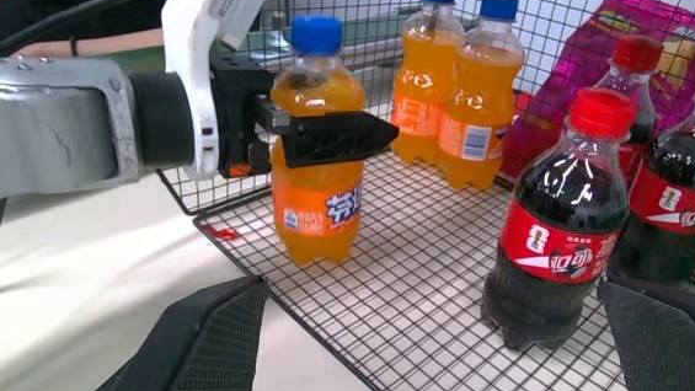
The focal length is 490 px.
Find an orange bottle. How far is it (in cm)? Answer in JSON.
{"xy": [490, 57], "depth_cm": 39.2}
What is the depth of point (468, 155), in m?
0.44
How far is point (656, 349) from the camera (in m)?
0.08
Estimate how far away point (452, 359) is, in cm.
30.7
